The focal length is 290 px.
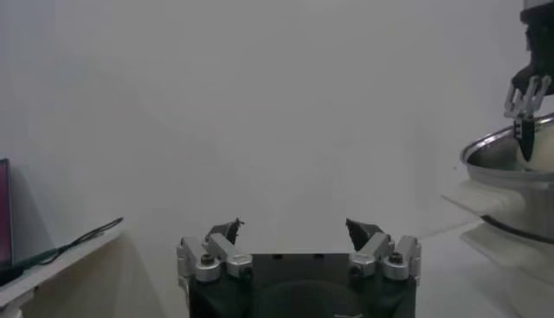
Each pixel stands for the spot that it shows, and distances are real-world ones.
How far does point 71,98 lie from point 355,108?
59.6 centimetres

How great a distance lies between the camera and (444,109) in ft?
1.911

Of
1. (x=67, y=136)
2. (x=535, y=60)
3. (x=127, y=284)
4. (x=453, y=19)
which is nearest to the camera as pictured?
(x=535, y=60)

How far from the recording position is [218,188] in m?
0.620

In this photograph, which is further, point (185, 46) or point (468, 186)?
point (185, 46)

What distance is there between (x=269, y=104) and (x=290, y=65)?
0.088 metres

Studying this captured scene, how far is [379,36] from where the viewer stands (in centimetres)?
56.1

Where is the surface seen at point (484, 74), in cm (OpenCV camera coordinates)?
(41.6, -17.3, 56.9)

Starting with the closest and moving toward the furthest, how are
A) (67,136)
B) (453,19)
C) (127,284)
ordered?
(453,19) < (67,136) < (127,284)

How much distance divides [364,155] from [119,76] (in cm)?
53.7

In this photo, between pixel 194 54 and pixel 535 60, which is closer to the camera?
pixel 535 60

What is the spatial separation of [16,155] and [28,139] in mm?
46

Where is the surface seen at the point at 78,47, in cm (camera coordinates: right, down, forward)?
(-41.0, -23.2, 57.7)

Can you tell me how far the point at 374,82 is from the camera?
0.576m

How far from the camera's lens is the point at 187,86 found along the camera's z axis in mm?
584

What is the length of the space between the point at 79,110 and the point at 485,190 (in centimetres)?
72.8

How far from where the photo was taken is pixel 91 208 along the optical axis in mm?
635

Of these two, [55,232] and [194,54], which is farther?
[55,232]

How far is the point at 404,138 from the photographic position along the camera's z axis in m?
0.595

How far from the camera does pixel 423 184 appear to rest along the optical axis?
612 millimetres

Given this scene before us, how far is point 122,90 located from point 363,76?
0.499 m

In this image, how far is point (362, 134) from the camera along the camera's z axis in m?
0.595

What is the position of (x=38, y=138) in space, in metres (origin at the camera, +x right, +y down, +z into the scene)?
(-0.521, -0.047, 0.611)
